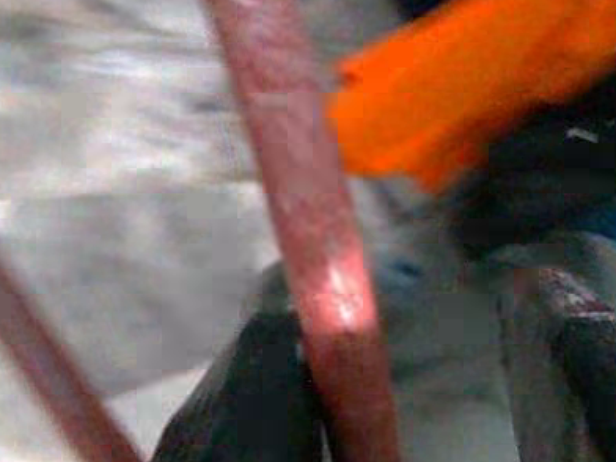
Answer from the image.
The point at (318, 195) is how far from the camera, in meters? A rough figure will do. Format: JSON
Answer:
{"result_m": 0.07}
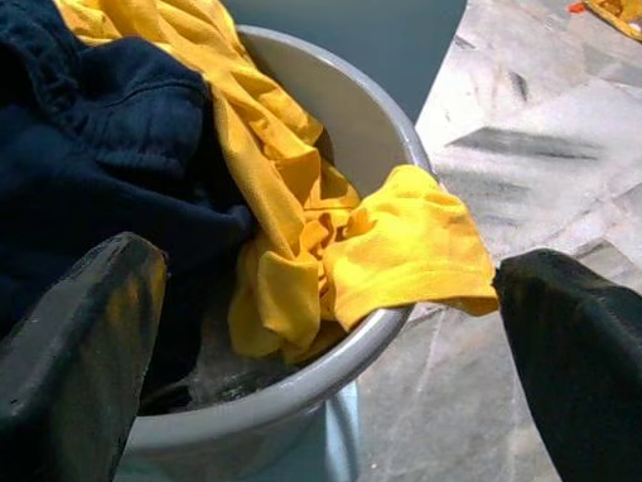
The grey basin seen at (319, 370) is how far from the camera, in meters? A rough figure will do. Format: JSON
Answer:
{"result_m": 0.23}
